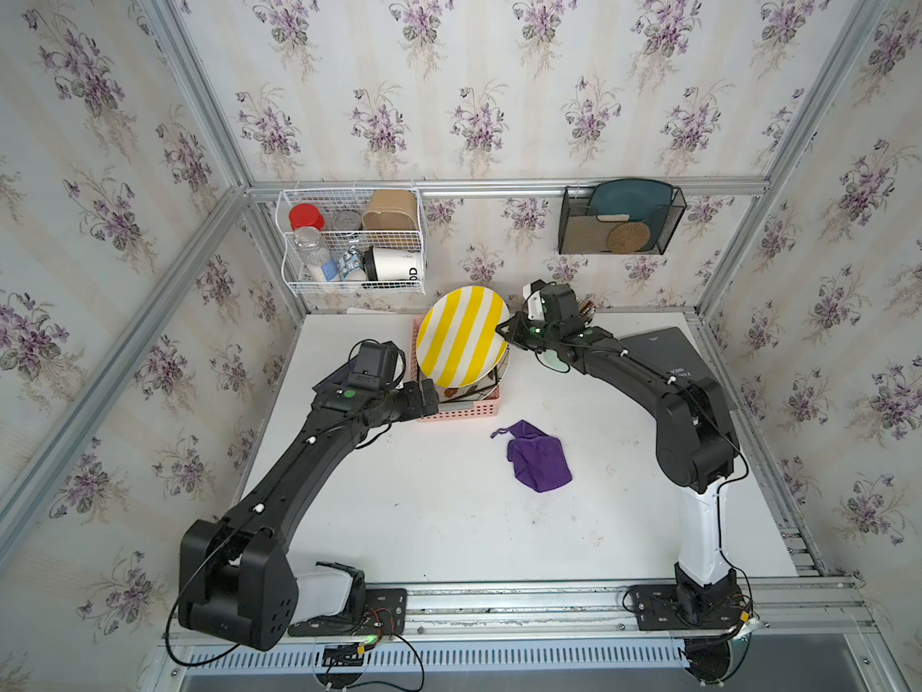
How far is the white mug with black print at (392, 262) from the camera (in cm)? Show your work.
Edge pixels: (363, 262), (422, 262)
True size: about 12.7 cm
Apparent size = 422 - 363 = 59 px
Focal length: about 420 px
Distance from the camera = focal length * true size / apparent size = 420 * 12.7 / 59 = 90.4 cm
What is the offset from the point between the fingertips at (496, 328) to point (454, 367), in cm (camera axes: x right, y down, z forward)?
-9.6, 8.6, 2.3
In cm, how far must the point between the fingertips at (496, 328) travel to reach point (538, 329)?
14.1
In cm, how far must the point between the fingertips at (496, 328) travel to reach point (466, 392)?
16.5
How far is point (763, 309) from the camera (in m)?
1.03
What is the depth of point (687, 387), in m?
0.57
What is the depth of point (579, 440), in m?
0.96
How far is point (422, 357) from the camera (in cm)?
100.9
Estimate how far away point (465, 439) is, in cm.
97.3
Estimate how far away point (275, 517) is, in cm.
43.0
